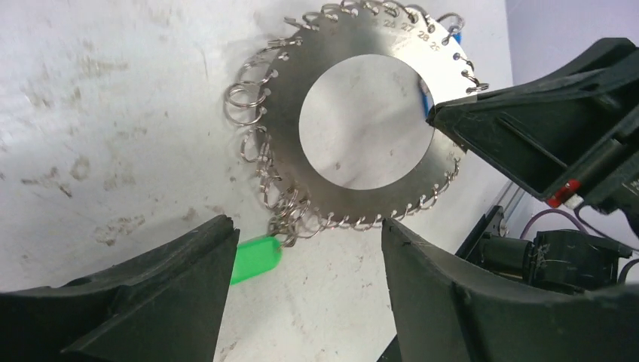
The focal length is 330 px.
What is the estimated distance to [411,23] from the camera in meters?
0.192

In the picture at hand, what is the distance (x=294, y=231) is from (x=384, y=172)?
11.8cm

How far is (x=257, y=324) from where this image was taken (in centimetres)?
21.4

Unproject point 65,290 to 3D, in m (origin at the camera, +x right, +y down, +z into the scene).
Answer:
(-0.048, 0.020, 0.061)

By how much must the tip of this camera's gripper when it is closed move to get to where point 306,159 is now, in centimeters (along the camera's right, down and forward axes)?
(-0.3, -3.4, 7.3)

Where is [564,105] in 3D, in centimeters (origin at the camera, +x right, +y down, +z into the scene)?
(14.0, -4.5, 18.4)

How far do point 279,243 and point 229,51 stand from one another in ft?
0.408

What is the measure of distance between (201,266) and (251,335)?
0.125 meters

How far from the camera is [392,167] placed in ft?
1.037

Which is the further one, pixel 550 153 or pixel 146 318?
pixel 550 153

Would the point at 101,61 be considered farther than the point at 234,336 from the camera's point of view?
No

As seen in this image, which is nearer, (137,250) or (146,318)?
(146,318)

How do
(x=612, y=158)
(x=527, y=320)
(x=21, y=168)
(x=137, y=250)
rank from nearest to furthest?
(x=527, y=320) < (x=21, y=168) < (x=137, y=250) < (x=612, y=158)

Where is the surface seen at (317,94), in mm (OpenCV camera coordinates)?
(0, -67, 242)

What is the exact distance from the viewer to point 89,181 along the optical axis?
0.146 m

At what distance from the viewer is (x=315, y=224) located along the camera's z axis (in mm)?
246

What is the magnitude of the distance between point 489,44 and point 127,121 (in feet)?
1.692

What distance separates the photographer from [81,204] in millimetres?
144

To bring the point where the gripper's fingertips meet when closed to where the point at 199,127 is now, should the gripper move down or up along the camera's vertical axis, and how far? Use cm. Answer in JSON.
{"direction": "up", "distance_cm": 4.9}

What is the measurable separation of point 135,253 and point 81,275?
23 mm

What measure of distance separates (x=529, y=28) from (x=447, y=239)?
0.436 meters

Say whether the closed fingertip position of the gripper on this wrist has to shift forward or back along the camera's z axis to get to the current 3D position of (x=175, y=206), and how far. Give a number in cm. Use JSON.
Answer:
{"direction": "forward", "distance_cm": 2.4}

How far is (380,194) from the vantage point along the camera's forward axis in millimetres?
228

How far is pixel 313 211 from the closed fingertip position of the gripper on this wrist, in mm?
85

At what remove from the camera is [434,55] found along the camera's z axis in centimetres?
20.2

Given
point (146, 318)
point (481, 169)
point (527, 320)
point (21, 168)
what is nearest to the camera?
point (527, 320)

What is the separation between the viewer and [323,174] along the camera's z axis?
0.251m
